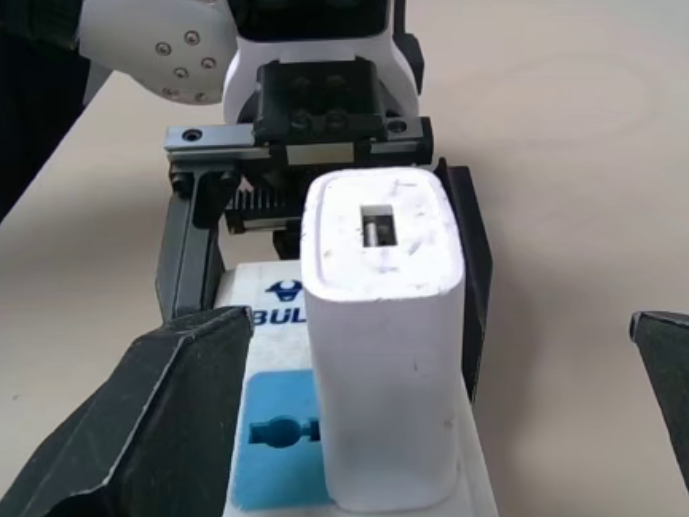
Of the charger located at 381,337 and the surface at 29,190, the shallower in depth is the charger located at 381,337.
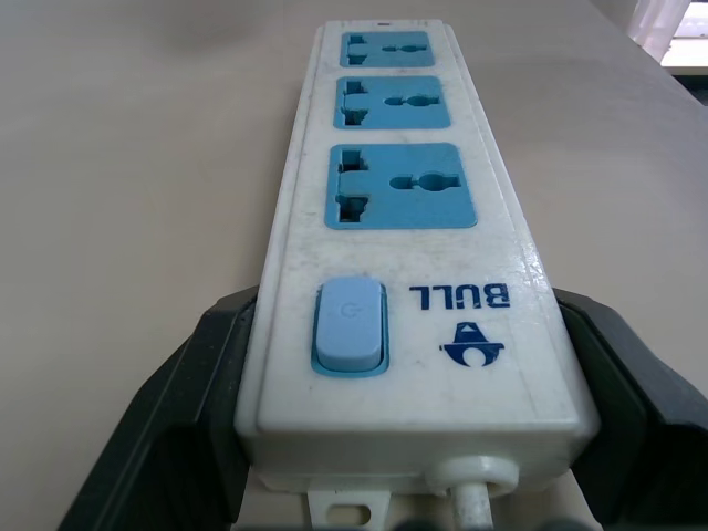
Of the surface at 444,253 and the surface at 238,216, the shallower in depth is the surface at 444,253.
